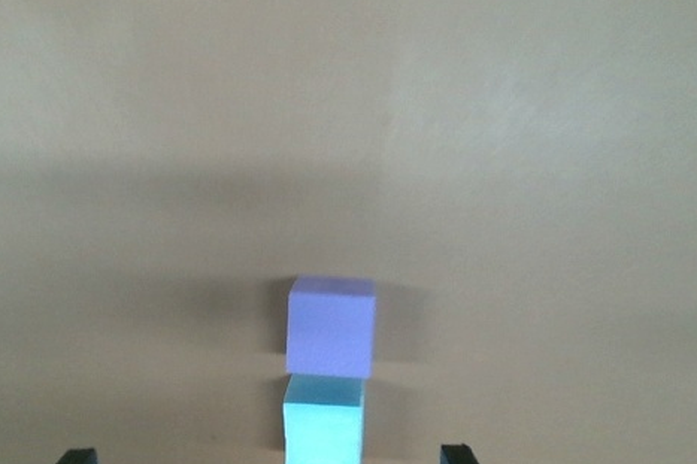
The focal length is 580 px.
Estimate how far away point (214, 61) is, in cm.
44.5
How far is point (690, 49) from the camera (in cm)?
40.6
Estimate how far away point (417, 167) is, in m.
0.442
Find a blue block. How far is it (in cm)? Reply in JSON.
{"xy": [323, 406], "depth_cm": 41.9}
